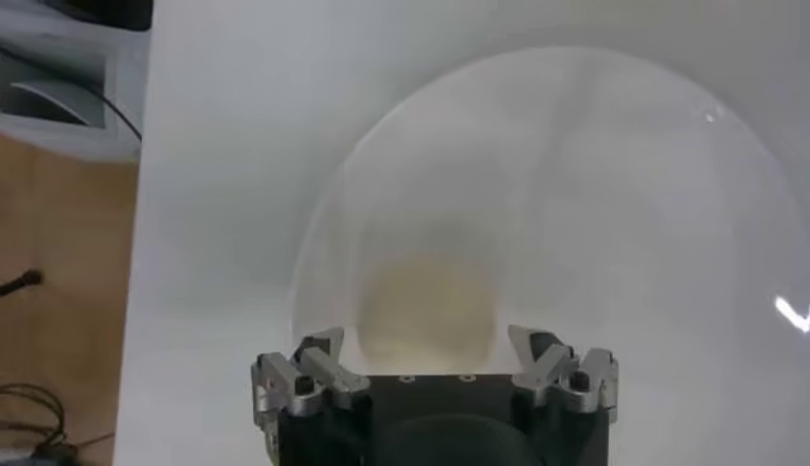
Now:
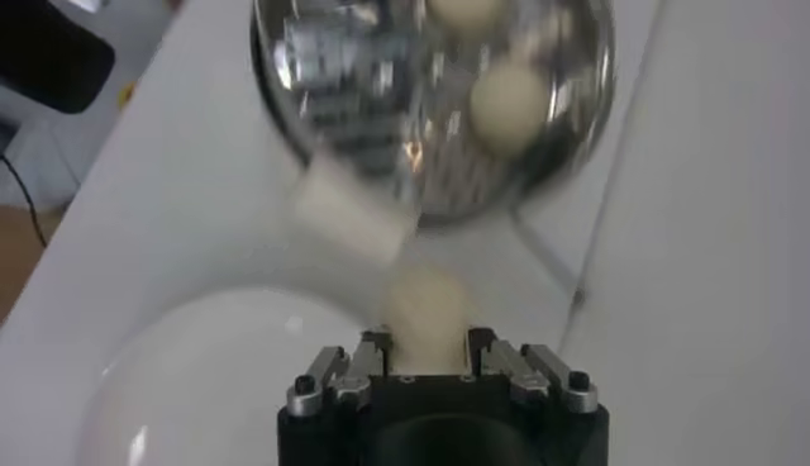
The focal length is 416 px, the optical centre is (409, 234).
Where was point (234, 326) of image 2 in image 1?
[483, 139]
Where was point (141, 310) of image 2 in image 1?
[326, 153]
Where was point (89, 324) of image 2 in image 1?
[259, 195]
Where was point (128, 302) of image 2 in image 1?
[302, 144]
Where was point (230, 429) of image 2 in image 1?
[528, 312]
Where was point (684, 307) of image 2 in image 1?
out of view
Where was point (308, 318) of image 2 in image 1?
[602, 94]
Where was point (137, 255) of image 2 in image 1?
[287, 62]
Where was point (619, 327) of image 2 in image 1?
out of view
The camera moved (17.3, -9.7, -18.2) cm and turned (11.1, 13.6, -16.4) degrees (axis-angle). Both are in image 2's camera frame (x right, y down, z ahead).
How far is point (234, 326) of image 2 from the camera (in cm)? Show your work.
Match in image 1: (483, 139)
Lens distortion: small
Corrected for the turn = (483, 139) rotated by (-11.1, -13.6, 16.4) degrees = (396, 231)
Disparity in x = 396 - 234 = 162 px
Pixels from centre = 396 - 409 = -13 px
Depth = (focal length × move right - pixels from centre × move ahead) / disparity = (416 × 17.3 - (-13) × (-18.2)) / 162 = (7196.8 - 236.6) / 162 = 6960.2 / 162 = 43.0 cm
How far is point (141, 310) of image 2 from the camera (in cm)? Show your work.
Match in image 1: (326, 153)
Lens distortion: small
Corrected for the turn = (326, 153) rotated by (-11.1, -13.6, 16.4) degrees = (238, 195)
Disparity in y = 195 - 310 = -115 px
Pixels from centre = 195 - 234 = -39 px
Depth = (focal length × move down - pixels from centre × move ahead) / disparity = (416 × (-9.7) - (-39) × (-18.2)) / (-115) = (-4035.2 - 709.8) / (-115) = -4745 / (-115) = 41.3 cm
